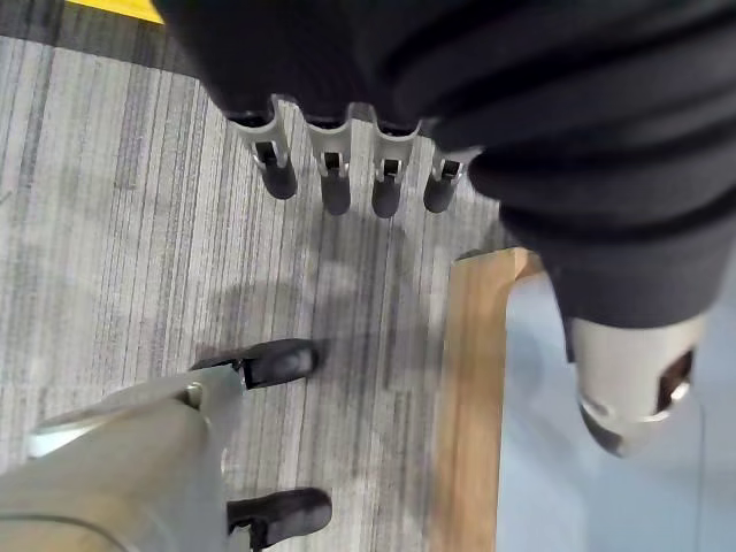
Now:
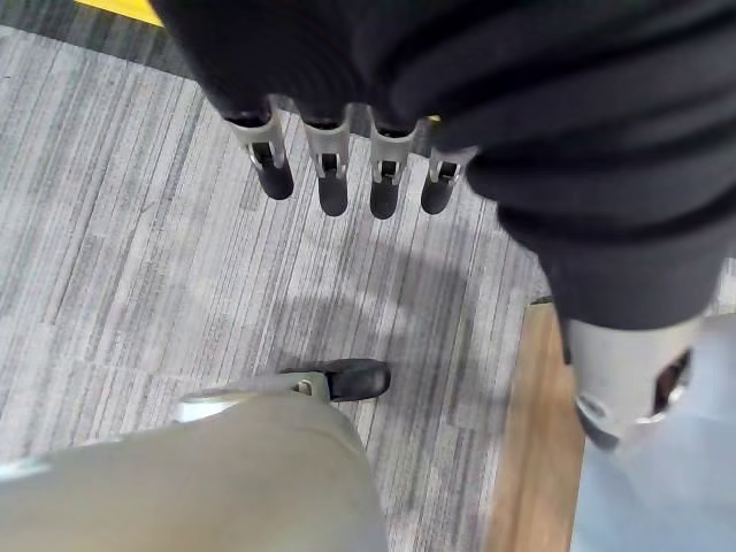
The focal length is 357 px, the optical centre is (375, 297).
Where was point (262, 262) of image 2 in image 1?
[153, 247]
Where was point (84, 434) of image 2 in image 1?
out of view
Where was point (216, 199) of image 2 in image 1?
[85, 179]
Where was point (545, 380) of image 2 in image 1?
[475, 332]
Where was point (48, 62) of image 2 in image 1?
out of view
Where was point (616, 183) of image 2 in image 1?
on the gripper
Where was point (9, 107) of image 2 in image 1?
out of view
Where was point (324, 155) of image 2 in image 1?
on the gripper
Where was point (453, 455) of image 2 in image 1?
[391, 420]
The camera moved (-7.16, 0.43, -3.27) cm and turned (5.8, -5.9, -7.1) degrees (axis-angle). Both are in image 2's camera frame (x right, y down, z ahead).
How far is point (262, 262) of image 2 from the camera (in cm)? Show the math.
Match in image 1: (153, 247)
Lens distortion: small
Corrected for the turn = (153, 247) rotated by (-5.8, 5.9, 7.1) degrees = (208, 262)
Shift in x = 208 - 262 = -54 px
Pixels from centre = 208 - 375 = -167 px
Depth = (focal length * move right - pixels from centre * move ahead) / shift = (357 * (-7.16) - (-167) * (-3.27)) / (-54) = (-2556.12 - 546.09) / (-54) = -3102.21 / (-54) = 57.4 cm
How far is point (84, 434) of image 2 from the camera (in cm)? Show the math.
Match in image 1: out of view, so can't triangulate
Estimated depth ~ 53.3 cm
